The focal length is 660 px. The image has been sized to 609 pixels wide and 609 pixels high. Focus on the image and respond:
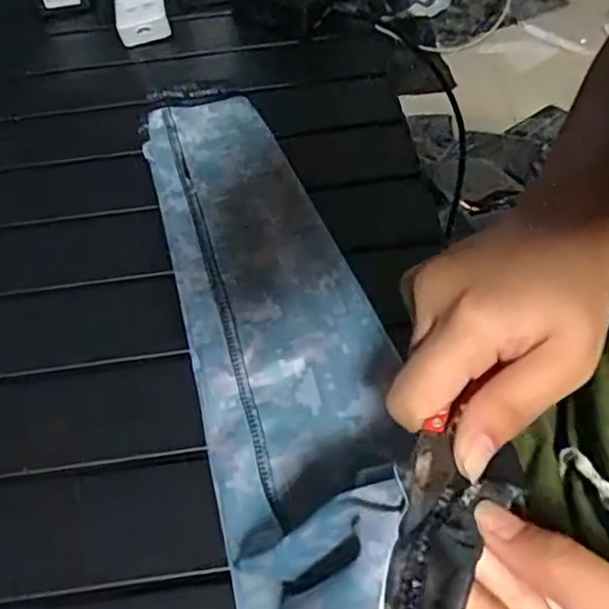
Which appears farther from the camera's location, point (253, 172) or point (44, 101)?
point (44, 101)

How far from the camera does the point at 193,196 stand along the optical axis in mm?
425

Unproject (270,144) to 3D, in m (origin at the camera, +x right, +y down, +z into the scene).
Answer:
(-0.023, -0.111, 0.449)

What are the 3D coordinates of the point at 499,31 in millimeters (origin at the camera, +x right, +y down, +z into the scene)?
(379, -529, 1240)

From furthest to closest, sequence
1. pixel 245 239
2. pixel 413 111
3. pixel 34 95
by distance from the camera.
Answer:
pixel 413 111 → pixel 34 95 → pixel 245 239

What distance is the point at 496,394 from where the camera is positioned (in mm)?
224

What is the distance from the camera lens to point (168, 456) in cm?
33.9

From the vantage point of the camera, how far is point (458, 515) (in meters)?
0.21

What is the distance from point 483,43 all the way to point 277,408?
3.601 ft

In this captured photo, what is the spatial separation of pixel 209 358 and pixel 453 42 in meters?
1.07

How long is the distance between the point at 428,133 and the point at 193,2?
0.60 metres

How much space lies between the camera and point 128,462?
1.117 feet

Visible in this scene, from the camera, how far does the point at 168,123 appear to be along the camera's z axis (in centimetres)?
44.2

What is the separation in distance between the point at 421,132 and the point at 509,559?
37.67 inches

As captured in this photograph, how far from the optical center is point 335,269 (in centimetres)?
39.0

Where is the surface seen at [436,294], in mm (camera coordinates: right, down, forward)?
(48, -4, 240)

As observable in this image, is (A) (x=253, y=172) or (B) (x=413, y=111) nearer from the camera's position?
(A) (x=253, y=172)

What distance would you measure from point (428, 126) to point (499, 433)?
93.9 centimetres

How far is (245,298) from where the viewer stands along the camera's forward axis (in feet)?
1.26

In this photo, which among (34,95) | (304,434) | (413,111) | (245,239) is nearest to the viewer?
(304,434)

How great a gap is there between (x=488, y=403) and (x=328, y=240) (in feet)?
0.64

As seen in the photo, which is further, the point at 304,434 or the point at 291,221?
the point at 291,221

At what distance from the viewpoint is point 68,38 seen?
570 millimetres
